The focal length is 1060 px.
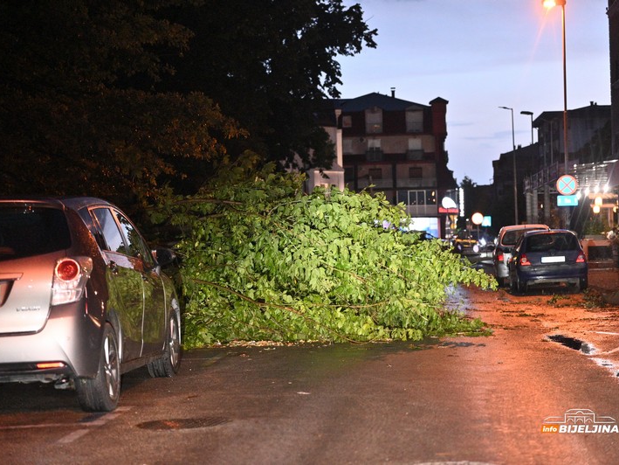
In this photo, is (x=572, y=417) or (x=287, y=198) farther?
(x=287, y=198)

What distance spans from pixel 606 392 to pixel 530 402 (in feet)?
2.92

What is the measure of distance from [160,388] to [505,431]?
12.4 ft

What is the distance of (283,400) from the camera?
885 centimetres

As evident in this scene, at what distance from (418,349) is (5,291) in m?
6.28

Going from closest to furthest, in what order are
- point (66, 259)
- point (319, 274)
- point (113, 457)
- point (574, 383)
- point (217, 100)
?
point (113, 457)
point (66, 259)
point (574, 383)
point (319, 274)
point (217, 100)

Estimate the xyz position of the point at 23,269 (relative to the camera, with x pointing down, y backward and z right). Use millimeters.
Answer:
(273, -7792, -2106)

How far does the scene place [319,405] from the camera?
8.56 metres

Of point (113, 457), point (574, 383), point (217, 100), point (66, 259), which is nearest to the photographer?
point (113, 457)

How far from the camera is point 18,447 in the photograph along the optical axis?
23.2 ft

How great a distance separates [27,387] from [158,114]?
374 inches

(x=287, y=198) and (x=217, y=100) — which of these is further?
(x=217, y=100)

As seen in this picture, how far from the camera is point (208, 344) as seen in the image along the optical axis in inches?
538

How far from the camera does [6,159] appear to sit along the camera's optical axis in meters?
16.5

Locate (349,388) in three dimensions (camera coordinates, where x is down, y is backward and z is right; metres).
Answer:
(1.39, -9.50, 0.36)

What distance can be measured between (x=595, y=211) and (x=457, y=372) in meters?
53.0

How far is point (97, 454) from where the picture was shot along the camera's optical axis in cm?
675

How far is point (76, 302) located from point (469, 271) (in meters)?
7.87

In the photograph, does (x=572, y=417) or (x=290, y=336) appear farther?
(x=290, y=336)

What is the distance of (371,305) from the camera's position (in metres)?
13.7

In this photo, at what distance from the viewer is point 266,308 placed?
44.6ft

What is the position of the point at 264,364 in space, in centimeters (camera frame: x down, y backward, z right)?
(144, -1160, -49)

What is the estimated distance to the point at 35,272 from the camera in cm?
780
